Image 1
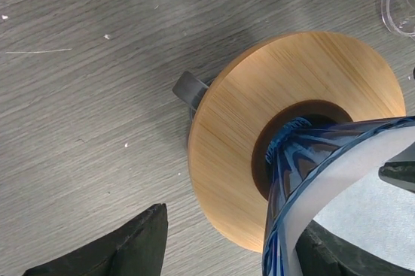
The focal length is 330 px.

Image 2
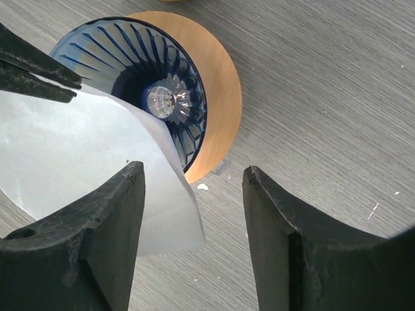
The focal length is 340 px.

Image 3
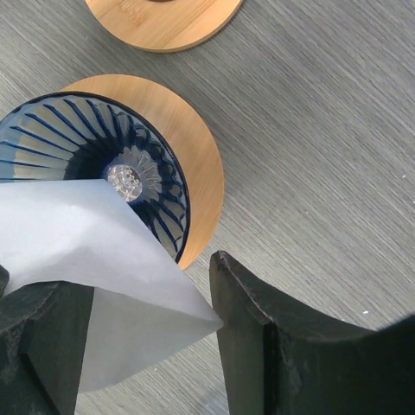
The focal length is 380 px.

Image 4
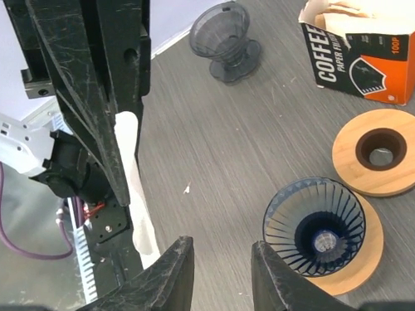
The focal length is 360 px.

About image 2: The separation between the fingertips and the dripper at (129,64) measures 101 mm.
